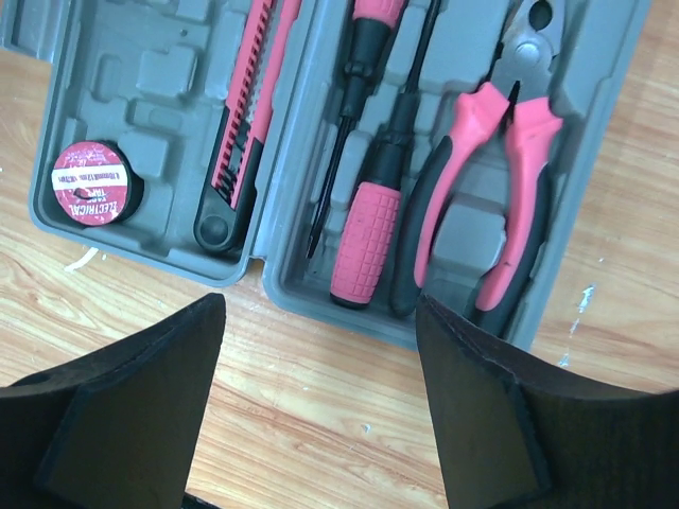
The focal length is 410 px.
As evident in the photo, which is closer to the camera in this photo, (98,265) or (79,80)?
(79,80)

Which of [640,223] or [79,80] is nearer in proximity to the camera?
[640,223]

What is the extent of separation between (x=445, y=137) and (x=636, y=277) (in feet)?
0.362

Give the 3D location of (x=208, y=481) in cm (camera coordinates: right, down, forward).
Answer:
(-7.2, 13.0, 23.1)

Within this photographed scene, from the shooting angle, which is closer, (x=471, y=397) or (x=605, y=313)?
(x=471, y=397)

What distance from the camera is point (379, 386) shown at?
0.211 metres

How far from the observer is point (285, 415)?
22.0 centimetres

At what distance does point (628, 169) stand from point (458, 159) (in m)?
0.082

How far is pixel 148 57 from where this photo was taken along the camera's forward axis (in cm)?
19.8

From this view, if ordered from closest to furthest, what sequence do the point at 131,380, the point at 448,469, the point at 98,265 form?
the point at 131,380, the point at 448,469, the point at 98,265

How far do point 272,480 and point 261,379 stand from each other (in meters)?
0.058

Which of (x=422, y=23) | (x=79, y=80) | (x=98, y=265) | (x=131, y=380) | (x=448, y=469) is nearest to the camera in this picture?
(x=131, y=380)

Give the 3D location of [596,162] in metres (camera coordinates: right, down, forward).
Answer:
(0.119, -0.041, 0.187)

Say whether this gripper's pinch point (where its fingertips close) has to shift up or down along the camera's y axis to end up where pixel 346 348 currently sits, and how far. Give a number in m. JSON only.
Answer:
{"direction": "down", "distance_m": 0.030}

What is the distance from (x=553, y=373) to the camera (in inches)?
3.16

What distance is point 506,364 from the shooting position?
8.6cm

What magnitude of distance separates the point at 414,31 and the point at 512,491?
0.569ft

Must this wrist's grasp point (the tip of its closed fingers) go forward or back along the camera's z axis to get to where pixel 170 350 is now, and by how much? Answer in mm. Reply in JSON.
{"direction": "back", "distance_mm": 48}

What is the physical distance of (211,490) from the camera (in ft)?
0.757

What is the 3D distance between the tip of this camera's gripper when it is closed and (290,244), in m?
0.048

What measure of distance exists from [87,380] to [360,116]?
6.02 inches

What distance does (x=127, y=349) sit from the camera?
94 mm

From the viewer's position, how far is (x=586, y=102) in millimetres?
166

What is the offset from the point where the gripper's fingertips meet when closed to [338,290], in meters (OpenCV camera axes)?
(0.007, -0.002, 0.038)

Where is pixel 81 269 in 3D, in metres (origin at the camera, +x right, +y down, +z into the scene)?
(-0.146, 0.010, 0.233)

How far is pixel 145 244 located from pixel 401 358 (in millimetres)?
141

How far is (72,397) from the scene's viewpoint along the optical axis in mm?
64
